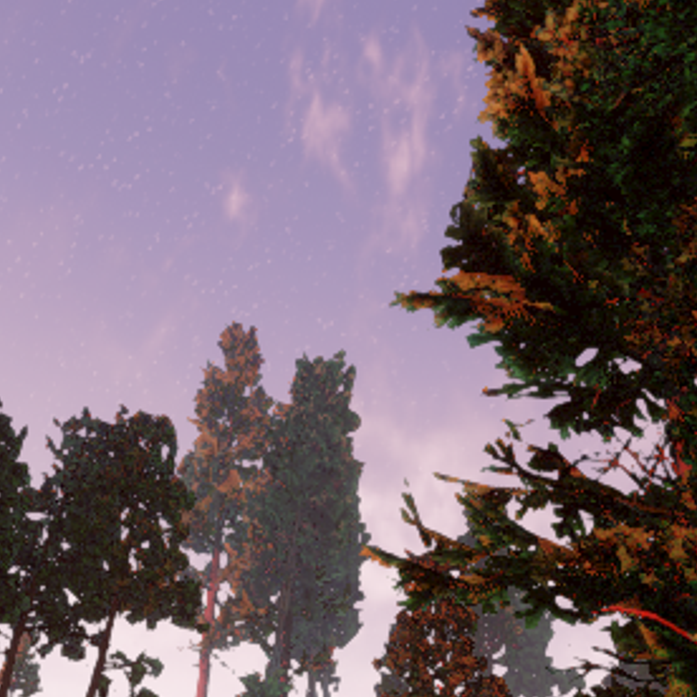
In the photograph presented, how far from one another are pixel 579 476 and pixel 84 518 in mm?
39121

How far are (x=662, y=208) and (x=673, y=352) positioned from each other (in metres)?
9.45

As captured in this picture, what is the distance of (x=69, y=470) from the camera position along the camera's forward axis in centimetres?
6351

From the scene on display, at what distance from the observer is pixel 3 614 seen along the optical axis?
1959 inches

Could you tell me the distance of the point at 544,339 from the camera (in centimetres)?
3690

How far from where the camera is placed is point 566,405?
138 feet

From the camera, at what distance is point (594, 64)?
30605 mm

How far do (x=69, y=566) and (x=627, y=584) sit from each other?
49340 mm

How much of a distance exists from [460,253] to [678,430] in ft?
54.0

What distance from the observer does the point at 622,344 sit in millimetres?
36388

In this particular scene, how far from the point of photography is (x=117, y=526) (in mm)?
62549

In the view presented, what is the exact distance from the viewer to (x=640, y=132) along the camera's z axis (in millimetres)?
31373

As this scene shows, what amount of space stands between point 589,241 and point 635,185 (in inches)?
251

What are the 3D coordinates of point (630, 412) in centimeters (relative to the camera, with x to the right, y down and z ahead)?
(1249, 304, 4028)

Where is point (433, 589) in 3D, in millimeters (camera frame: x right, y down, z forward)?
(2842, 9056, 31115)

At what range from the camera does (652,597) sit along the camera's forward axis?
1012 inches

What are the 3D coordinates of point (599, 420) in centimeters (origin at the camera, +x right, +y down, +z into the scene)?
(1195, 365, 4303)
